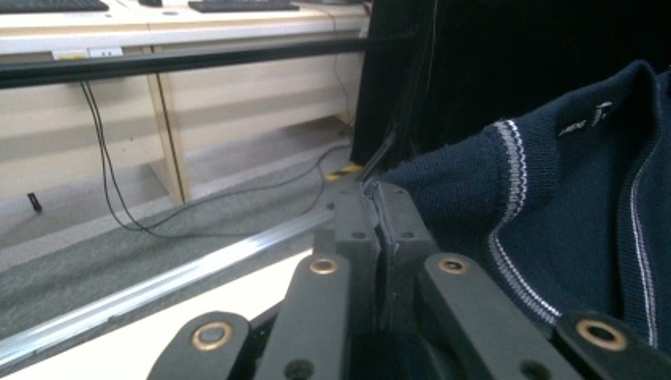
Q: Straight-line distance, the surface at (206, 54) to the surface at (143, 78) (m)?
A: Somewhere around 0.434 metres.
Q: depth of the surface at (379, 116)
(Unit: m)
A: 1.527 metres.
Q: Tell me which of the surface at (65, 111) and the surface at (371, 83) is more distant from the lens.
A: The surface at (371, 83) lies farther out.
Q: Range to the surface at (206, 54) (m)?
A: Around 0.842 metres.
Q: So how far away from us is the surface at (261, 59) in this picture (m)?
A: Its depth is about 0.944 metres.
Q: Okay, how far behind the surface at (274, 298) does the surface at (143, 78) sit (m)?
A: 0.728 metres.
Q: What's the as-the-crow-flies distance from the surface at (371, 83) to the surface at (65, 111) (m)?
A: I'd say 1.063 metres.
